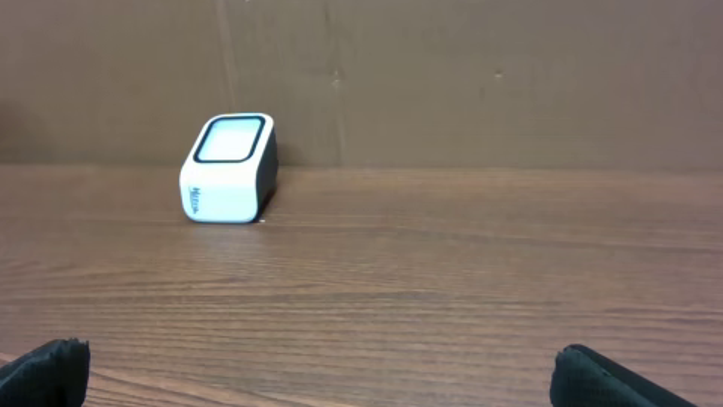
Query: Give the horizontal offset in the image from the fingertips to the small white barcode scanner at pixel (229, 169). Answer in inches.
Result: Left 3.9 in.
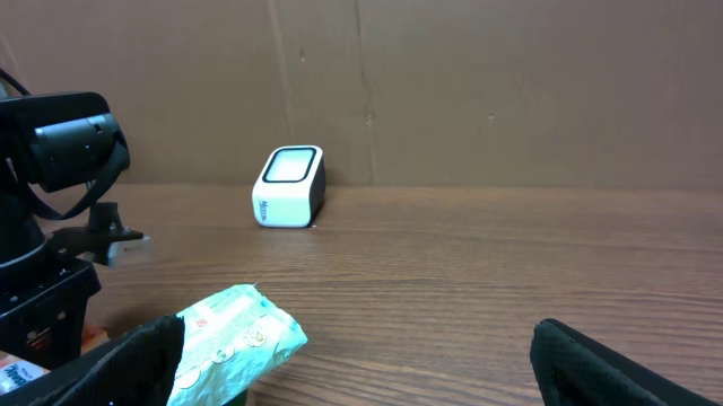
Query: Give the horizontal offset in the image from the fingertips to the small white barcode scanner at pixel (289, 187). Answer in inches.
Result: Left 3.9 in.
